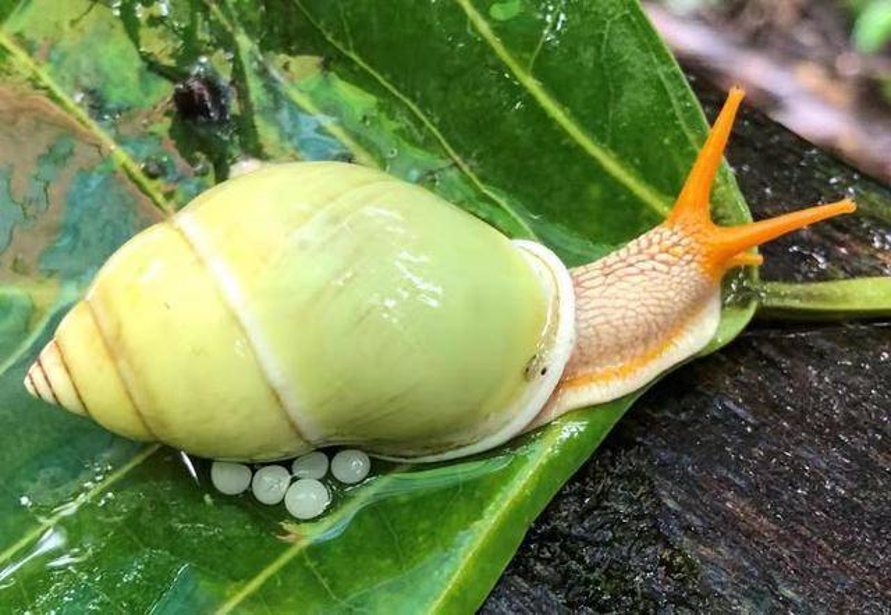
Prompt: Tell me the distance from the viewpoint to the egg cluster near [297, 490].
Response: I'd say 0.152 m.

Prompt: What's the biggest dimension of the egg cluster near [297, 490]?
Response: 0.014 m, roughly.

